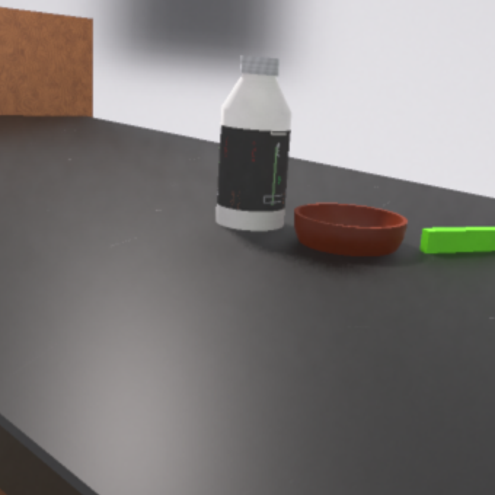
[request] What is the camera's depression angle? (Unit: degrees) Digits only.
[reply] 15
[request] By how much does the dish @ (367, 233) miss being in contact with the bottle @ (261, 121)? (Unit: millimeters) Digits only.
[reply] 19
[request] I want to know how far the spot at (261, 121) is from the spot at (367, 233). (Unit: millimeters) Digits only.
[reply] 121
